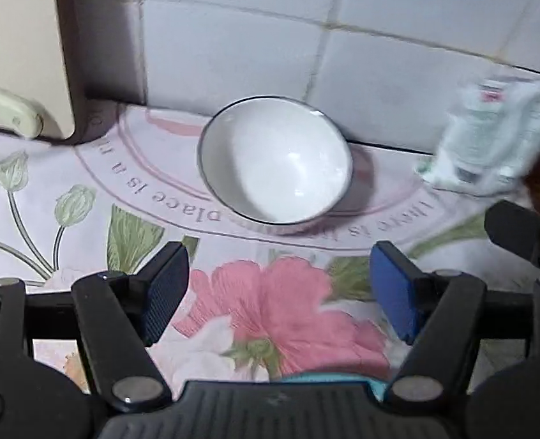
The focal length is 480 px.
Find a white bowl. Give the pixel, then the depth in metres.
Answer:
[276, 167], 0.421 metres

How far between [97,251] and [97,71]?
0.159 m

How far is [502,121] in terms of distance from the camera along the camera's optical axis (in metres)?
0.348

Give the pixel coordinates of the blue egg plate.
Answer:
(320,377)

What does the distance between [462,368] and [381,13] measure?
0.306 meters

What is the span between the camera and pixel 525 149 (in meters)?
0.371

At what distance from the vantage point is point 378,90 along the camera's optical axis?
15.25 inches

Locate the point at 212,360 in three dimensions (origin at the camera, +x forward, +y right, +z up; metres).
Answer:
(0.339, -0.041, -0.104)

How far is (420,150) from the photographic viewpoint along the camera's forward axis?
17.72 inches

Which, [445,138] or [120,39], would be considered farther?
[445,138]

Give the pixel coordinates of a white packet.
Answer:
(499, 135)

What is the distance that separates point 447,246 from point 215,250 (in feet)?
0.669

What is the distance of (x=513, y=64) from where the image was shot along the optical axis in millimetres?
344

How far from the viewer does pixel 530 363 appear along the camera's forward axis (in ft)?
0.214

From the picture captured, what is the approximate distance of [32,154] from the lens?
387mm

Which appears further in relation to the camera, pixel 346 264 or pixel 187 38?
pixel 346 264

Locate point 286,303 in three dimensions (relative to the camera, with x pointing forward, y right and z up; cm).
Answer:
(36.7, 1.2, -6.6)

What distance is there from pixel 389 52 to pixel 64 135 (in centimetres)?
27.7

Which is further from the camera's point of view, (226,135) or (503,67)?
(226,135)

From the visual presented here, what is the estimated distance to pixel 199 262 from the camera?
373mm
